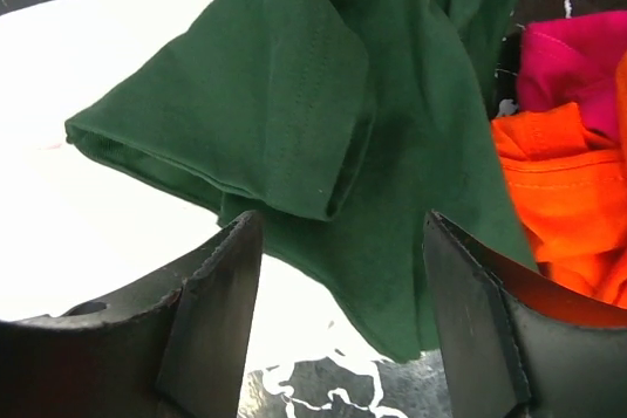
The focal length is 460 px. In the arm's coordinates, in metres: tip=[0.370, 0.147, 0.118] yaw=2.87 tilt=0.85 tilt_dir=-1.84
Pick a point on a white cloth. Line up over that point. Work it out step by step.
White cloth: pixel (68, 230)
Spot straight below the gripper: (341, 206)
Error right in the picture ≈ -0.150 m
Error up in the picture ≈ -0.018 m
Picture right, in the arm's axes = (cos(yaw), sin(yaw)) = (cos(2.87), sin(2.87)) = (-0.963, 0.268)
Picture up, in the arm's axes = (-sin(yaw), cos(yaw)) = (-0.268, -0.963)
Move = error right · picture right + error up · picture up = -0.150 · (-0.963, 0.268) + (-0.018) · (-0.268, -0.963) = (0.149, -0.023) m
New position = tip + move = (0.370, 0.147) + (0.149, -0.023) = (0.519, 0.124) m
Length of the move = √(0.149² + (-0.023)²) = 0.151 m
Lined up to begin with (within 0.02 m)? 0.151 ≥ 0.02, so no
